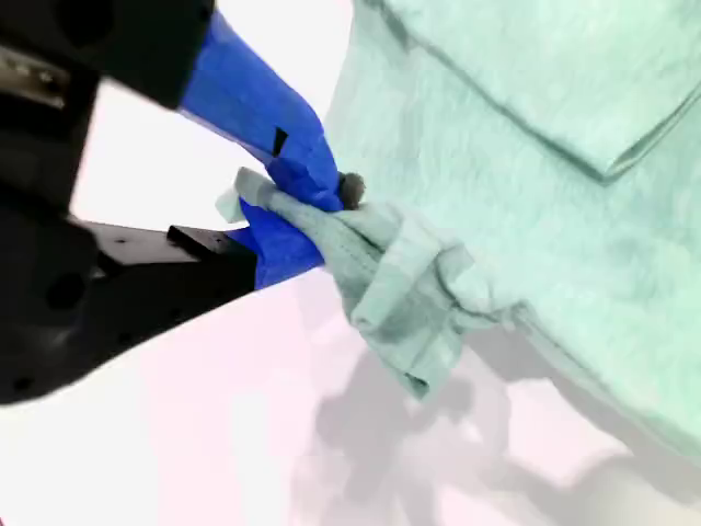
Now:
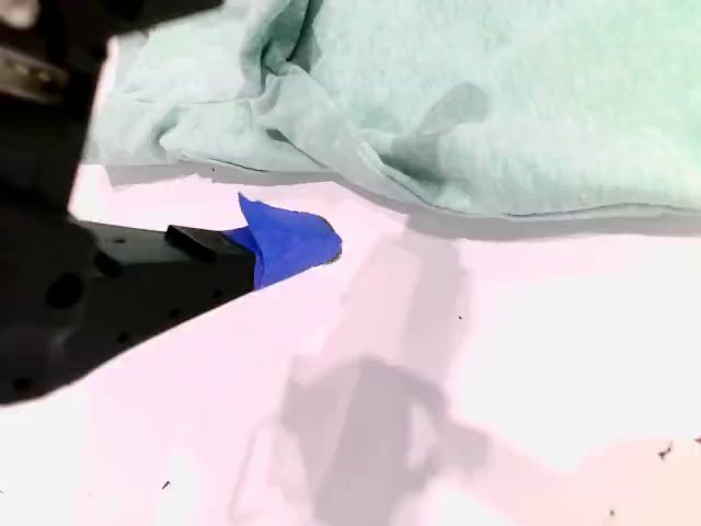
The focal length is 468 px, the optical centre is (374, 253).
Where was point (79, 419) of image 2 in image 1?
[302, 443]
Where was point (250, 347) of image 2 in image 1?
[579, 442]
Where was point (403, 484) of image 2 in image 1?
out of view
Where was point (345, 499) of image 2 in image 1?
out of view
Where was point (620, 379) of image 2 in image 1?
out of view
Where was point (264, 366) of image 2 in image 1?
[612, 481]
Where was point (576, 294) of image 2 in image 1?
out of view
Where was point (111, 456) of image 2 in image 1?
[354, 509]
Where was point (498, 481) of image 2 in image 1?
out of view
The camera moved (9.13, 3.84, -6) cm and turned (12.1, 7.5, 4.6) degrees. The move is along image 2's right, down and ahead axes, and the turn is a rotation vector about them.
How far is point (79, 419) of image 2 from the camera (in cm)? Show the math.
Same point in image 1: (302, 443)
Lens distortion: too large to triangulate
Depth ≈ 22.0 cm
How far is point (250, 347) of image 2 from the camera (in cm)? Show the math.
Same point in image 1: (579, 442)
Lens distortion: too large to triangulate
Depth ≈ 18.1 cm
